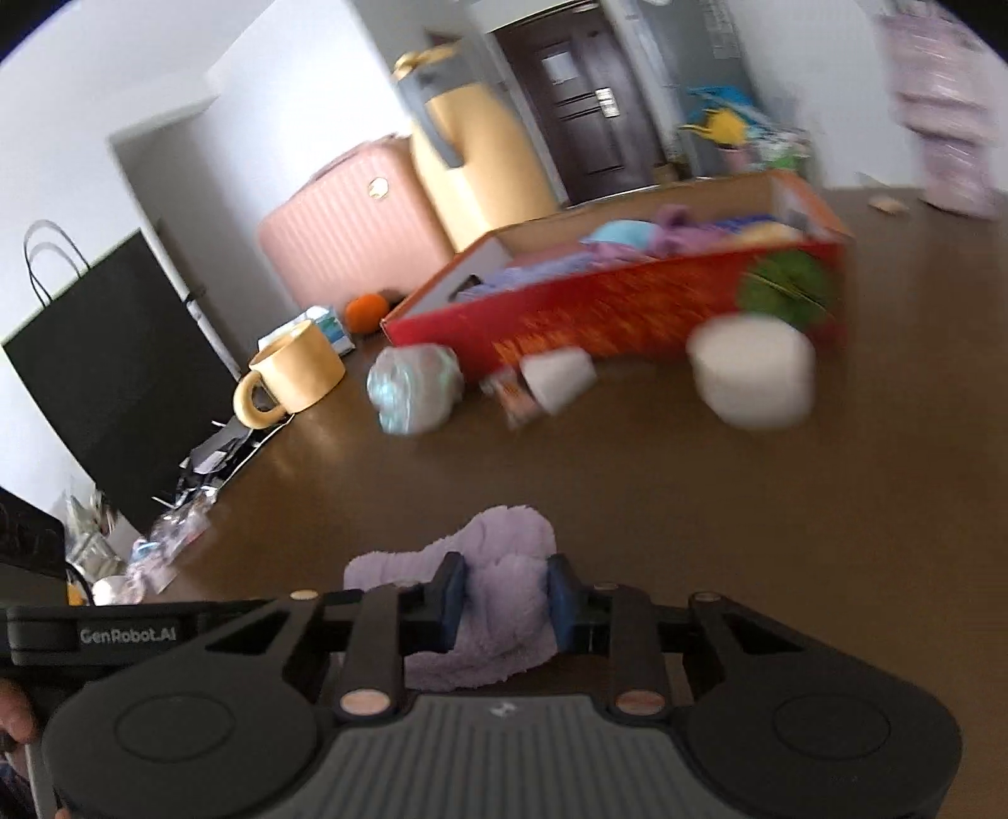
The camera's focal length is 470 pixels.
Question: In a depth visualization where nearer surfaces are drawn brighter, which would appear brighter, the pale green wrapped ball or the yellow mug?
(A) the pale green wrapped ball
(B) the yellow mug
Answer: A

Question: If a photographer sorted just the white round puff and the white wedge into near and far layers, would the white wedge go in the foreground or the background?
(A) the background
(B) the foreground
Answer: A

Question: If the yellow mug were nudged slightly rightward in the image, would it get farther sideways from the white wedge?
(A) no
(B) yes
Answer: A

Question: If a background remover erased everything farther away than the nearer of the pale green wrapped ball and the white round puff, would the pale green wrapped ball survive?
(A) yes
(B) no
Answer: B

Question: If the image were mistakenly rotated a full 360 degrees, which side of centre would the yellow mug land on, right or left?
(A) left
(B) right
Answer: A

Question: If the camera pans steadily, which direction, left or right, keeps the white round puff in view the longest?
(A) right
(B) left
Answer: A

